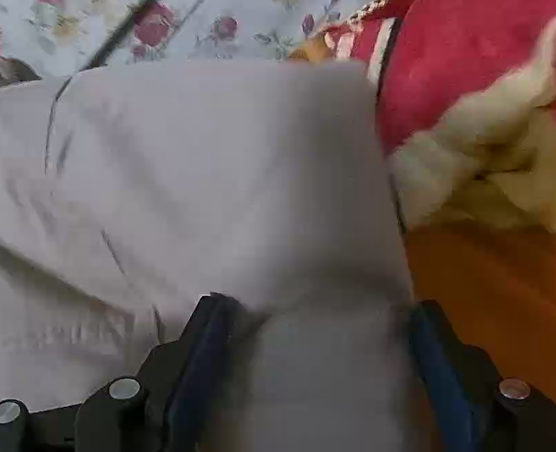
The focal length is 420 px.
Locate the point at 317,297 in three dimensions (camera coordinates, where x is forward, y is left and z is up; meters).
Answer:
(0.114, -0.011, -0.020)

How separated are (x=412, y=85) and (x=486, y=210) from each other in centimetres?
5.7

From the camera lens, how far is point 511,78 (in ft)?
0.409

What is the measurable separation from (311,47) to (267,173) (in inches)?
4.13

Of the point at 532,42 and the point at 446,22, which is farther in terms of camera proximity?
the point at 446,22

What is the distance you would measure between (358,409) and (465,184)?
3.68 inches

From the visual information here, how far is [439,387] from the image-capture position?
0.088 meters

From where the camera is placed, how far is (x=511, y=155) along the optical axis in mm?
132

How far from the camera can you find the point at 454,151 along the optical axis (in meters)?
0.144

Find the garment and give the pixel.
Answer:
(173, 175)

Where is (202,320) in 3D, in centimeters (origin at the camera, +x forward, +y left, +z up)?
(10.3, 1.9, -2.4)

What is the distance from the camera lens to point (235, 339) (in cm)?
11.4

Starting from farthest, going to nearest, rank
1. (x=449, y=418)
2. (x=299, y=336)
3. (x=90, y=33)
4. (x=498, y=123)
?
(x=90, y=33)
(x=498, y=123)
(x=299, y=336)
(x=449, y=418)

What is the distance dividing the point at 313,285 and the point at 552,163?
0.087 metres

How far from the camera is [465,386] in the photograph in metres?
0.077

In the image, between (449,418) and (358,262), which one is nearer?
(449,418)

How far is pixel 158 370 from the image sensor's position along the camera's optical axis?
8.5cm

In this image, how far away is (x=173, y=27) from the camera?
21.0 cm
